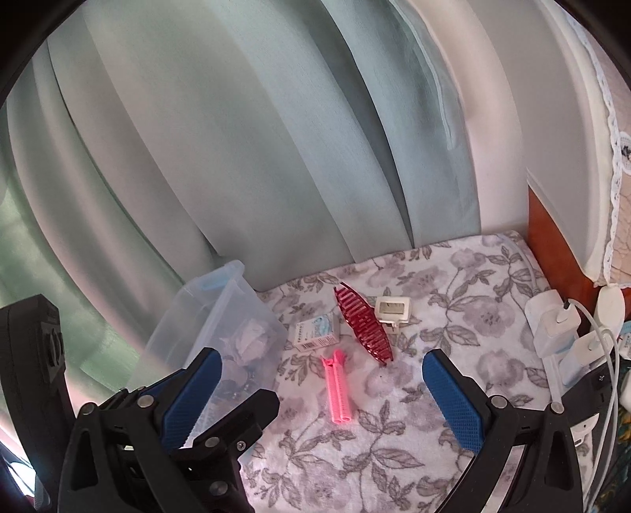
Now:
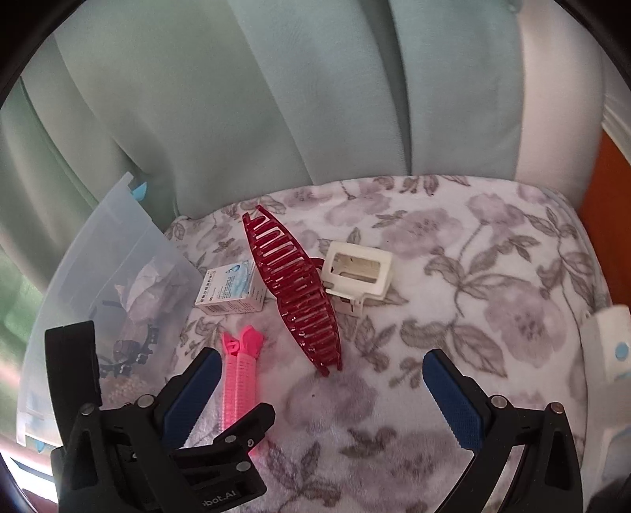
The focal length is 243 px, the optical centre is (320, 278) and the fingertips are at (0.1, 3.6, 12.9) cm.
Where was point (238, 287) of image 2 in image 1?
[325, 330]
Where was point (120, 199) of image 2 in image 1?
[239, 279]
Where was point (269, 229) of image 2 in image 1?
[347, 293]
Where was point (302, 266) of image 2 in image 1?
[365, 310]
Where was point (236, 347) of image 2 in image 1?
[331, 361]
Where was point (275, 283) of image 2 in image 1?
[353, 321]
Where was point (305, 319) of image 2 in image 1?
[370, 337]
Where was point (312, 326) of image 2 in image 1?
[374, 340]
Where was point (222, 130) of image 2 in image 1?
[293, 231]
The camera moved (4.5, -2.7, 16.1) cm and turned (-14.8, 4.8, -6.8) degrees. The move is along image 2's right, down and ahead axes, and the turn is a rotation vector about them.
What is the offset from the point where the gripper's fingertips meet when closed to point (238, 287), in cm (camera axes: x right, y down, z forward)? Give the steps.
In image 1: (325, 330)
Lens distortion: small
Without the rotation = (325, 330) rotated by (14.8, -4.8, 6.8) degrees = (302, 266)
Shift in x = 302 − 238 = 64 px
Pixels from centre = 302 − 320 = -18 px
Depth = (focal length × move right − pixels from centre × move ahead) / shift = (243 × 4.5 − (-18) × 16.1) / 64 = (1093.5 − (-289.8)) / 64 = 1383.3 / 64 = 21.6 cm
Right of the camera ≈ -7.6 cm
Down from the camera ≈ 0.9 cm
Offset = (right, down, depth) − fingertips = (-7.6, 0.9, 21.6) − (0.1, 3.6, 12.9) = (-7.7, -2.7, 8.7) cm
Between the fingers? no
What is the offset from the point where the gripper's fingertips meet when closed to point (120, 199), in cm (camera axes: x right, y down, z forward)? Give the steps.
In image 1: (239, 279)
Lens distortion: too large to triangulate
Estimated depth ≈ 15.5 cm
Right of the camera ≈ -18.2 cm
Down from the camera ≈ -7.1 cm
Offset = (right, down, depth) − fingertips = (-18.2, -7.1, 15.5) − (0.1, 3.6, 12.9) = (-18.3, -10.7, 2.6) cm
Between the fingers? no
